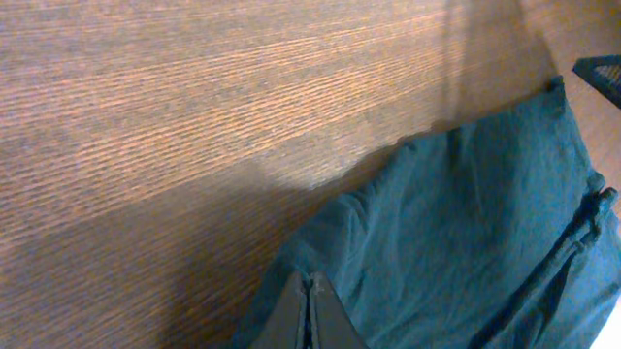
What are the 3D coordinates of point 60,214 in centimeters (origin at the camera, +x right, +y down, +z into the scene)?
(-10.3, 1.6, 12.8)

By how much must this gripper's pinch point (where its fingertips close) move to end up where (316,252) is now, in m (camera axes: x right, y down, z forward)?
(0.004, 0.009, 0.077)

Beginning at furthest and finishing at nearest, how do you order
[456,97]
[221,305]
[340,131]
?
[456,97]
[340,131]
[221,305]

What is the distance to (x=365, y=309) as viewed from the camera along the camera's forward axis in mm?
190

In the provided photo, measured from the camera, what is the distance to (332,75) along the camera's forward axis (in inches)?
8.36

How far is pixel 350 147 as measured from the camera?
0.210 m

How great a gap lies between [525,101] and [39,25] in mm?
406

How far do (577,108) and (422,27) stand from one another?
303 millimetres

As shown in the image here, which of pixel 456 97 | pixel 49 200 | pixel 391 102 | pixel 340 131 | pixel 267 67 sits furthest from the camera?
pixel 456 97

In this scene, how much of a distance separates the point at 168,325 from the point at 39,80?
11.9cm

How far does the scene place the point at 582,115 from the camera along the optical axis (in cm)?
42.5

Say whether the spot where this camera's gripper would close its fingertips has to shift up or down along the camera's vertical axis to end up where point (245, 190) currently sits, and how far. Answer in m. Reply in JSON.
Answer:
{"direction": "up", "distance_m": 0.025}

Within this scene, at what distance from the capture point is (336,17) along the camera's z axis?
0.730 feet

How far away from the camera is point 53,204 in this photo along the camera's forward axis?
0.128m

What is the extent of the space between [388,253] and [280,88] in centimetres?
12.6

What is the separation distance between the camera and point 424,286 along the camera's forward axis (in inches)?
8.69

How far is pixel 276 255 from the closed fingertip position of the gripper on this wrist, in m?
0.079

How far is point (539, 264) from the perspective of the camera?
0.959ft

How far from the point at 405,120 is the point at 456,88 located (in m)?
0.081

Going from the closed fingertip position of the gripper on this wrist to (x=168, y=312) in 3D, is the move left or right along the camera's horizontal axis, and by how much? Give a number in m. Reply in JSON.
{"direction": "left", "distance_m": 0.064}

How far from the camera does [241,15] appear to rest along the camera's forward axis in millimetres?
185

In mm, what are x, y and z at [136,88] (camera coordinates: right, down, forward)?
(-84, -42, 150)

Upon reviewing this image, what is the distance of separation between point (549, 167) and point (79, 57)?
0.412 metres

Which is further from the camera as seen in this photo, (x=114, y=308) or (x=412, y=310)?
(x=412, y=310)

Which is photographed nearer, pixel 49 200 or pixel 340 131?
pixel 49 200

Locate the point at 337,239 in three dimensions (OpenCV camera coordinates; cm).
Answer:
(1.5, 3.7, 17.8)

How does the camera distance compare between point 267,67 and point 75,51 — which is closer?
point 75,51
